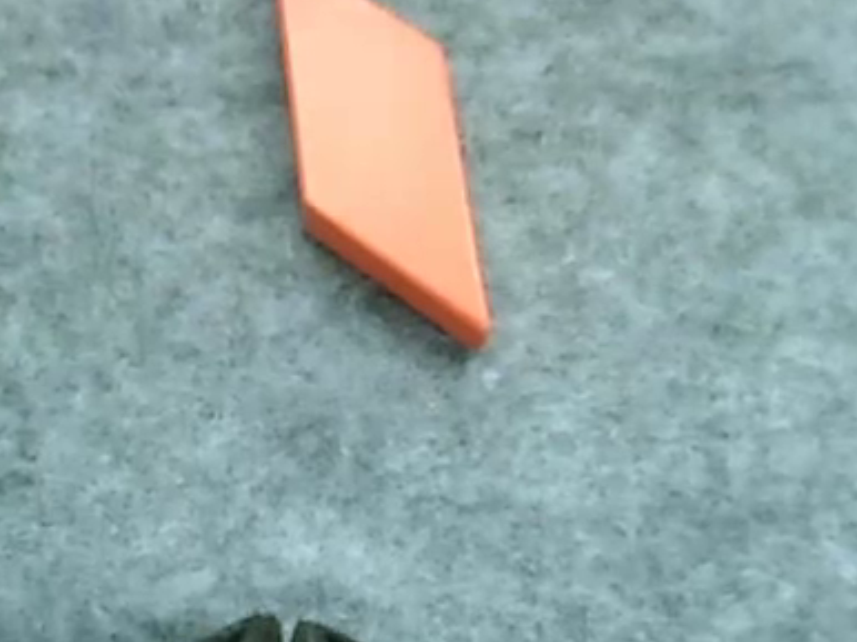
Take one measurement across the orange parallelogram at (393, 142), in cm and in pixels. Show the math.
Physical size ≈ 2.6 cm
Edge pixels: (297, 158), (461, 131)
Size in pixels = √((461 − 297)² + (158 − 131)²) = 166 px
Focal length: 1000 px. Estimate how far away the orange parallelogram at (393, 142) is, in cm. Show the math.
Depth = focal length × physical size ÷ size in pixels = 1000 × 2.6 ÷ 166 = 15.7 cm
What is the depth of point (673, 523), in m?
0.146
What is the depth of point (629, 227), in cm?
16.0
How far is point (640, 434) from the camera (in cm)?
15.0
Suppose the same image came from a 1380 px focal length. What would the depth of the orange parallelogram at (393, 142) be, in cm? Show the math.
Depth = focal length × physical size ÷ size in pixels = 1380 × 2.6 ÷ 166 = 21.6 cm
